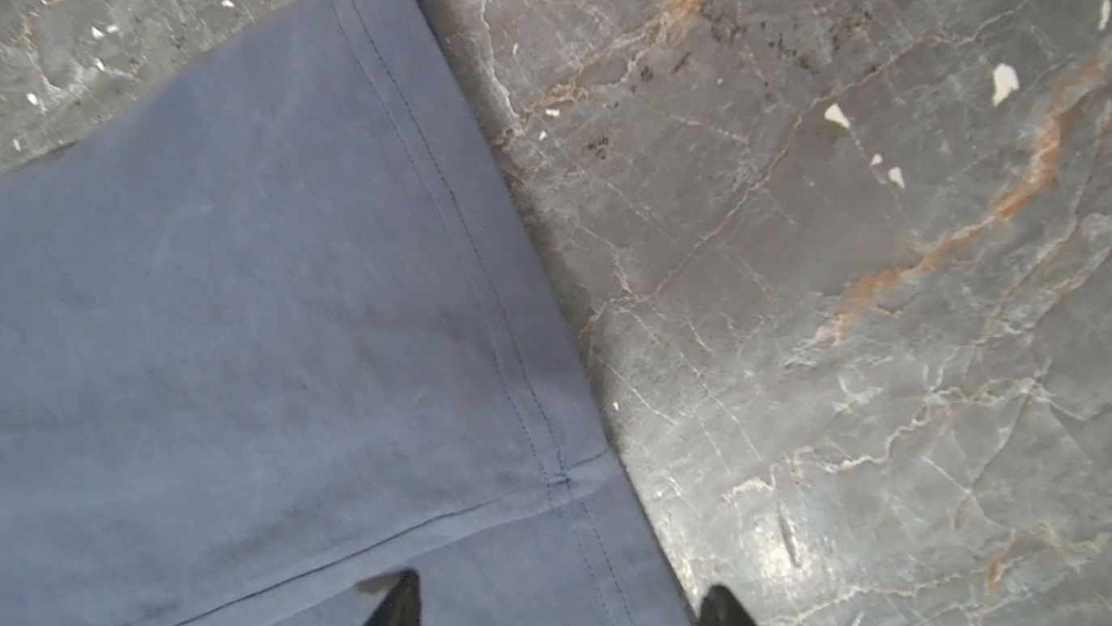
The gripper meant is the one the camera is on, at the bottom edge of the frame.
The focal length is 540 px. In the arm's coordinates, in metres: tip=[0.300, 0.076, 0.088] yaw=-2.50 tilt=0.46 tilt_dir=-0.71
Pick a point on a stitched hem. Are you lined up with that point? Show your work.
Stitched hem: pixel (491, 282)
Where the gripper would land: (585, 460)
Offset right in the picture ≈ -0.029 m
Offset up in the picture ≈ 0.053 m
Picture right, in the arm's axes = (cos(yaw), sin(yaw)) = (cos(-2.50), sin(-2.50)) = (-0.801, -0.598)
Picture up, in the arm's axes = (-sin(yaw), cos(yaw)) = (0.598, -0.801)
Move = offset right × picture right + offset up × picture up = -0.029 × (-0.801, -0.598) + 0.053 × (0.598, -0.801) = (0.055, -0.025) m
New position = tip + move = (0.300, 0.076) + (0.055, -0.025) = (0.355, 0.051) m
Distance to move = √(0.055² + (-0.025)²) = 0.060 m
Lined up (within 0.02 m)? 0.060 ≥ 0.02, so no
